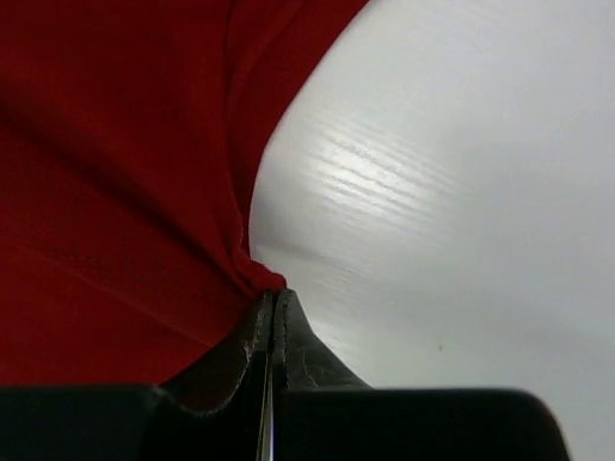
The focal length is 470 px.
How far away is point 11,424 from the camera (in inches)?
1.24

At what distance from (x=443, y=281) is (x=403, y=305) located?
0.066 feet

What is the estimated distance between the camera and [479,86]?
189mm

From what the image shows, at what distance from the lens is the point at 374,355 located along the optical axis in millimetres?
209

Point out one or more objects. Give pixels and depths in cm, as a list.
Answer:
- red cloth (67, 165): 17.1 cm

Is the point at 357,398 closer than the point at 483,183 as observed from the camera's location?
Yes

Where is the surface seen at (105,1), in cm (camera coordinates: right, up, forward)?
(-6.9, 7.8, 16.0)

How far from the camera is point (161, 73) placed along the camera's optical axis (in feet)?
0.548

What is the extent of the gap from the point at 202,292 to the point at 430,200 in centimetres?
10.0

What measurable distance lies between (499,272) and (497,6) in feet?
0.352

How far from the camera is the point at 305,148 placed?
18.8cm

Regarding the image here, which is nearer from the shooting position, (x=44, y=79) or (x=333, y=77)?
(x=44, y=79)

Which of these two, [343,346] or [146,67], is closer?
[146,67]

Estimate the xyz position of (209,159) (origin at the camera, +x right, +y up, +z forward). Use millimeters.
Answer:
(-36, 26, 174)

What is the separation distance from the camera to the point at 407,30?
182 millimetres

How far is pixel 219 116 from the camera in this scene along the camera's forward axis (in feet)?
0.560

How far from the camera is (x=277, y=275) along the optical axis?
190 mm

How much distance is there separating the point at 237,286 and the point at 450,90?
114 mm
